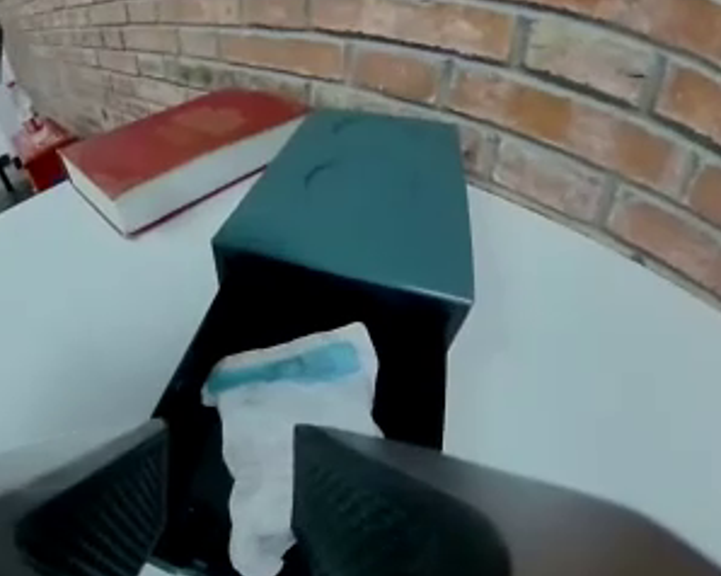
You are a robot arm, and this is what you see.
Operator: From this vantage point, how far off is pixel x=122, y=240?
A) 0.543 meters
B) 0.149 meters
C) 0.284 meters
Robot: C) 0.284 meters
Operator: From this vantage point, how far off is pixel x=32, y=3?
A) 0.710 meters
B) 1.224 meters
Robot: A) 0.710 meters
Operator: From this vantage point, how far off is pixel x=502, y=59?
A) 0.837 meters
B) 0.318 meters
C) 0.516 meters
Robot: B) 0.318 meters
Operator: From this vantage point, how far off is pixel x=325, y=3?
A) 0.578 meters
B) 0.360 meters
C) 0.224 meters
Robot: B) 0.360 meters
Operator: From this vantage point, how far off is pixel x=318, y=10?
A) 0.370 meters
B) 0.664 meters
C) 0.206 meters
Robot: A) 0.370 meters
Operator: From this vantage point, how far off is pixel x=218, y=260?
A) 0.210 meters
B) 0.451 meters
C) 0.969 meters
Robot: A) 0.210 meters
